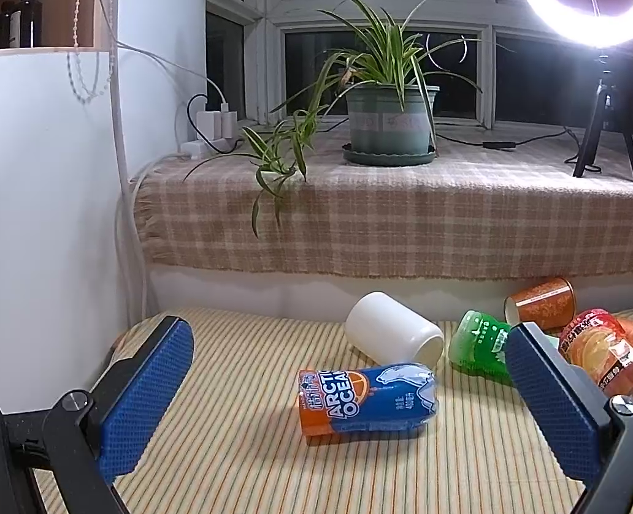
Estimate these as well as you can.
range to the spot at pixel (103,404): 7.1 centimeters
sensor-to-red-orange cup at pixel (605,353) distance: 28.0 centimeters
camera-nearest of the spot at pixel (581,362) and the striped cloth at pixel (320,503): the striped cloth at pixel (320,503)
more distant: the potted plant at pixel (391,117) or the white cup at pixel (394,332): the potted plant
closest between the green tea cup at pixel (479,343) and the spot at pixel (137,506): the spot at pixel (137,506)
